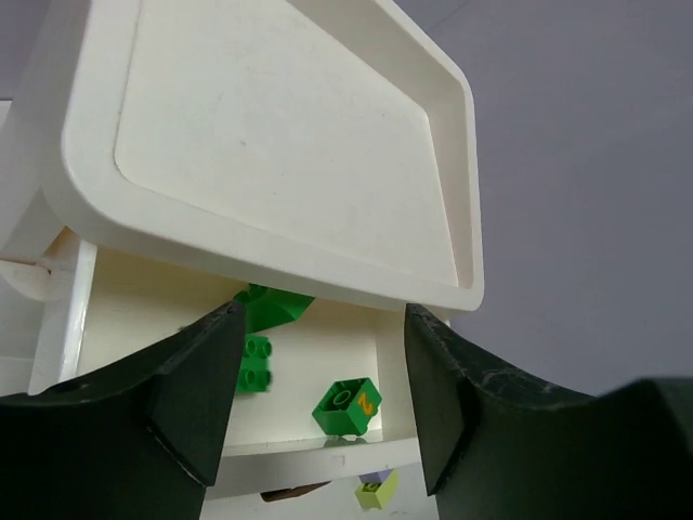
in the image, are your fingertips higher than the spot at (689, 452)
yes
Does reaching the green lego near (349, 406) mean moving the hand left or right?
right
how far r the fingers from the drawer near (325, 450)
83 millimetres
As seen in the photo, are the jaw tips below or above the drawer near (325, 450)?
above
